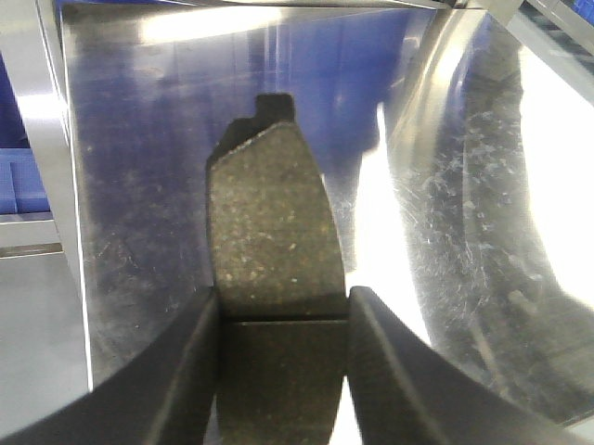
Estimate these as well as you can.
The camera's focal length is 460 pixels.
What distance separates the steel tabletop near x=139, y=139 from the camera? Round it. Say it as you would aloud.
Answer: sixteen inches
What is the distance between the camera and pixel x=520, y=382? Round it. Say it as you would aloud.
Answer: twelve inches
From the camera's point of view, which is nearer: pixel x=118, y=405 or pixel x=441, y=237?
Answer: pixel x=118, y=405
